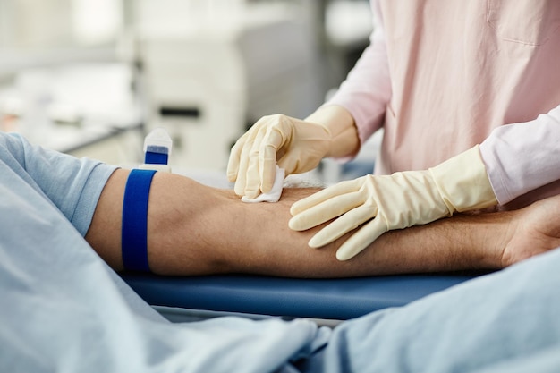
Measure the yellow latex glove at pixel column 393, row 202 for me, longest side.
21.3 cm.
Is the blue tourniquet band small enough across to fit a 5.1 cm opening? Answer yes or no.
Yes.
What's the distance between the yellow latex glove at pixel column 393, row 202 and the blue tourniquet band at pixel column 136, row 220?
27.0 cm.
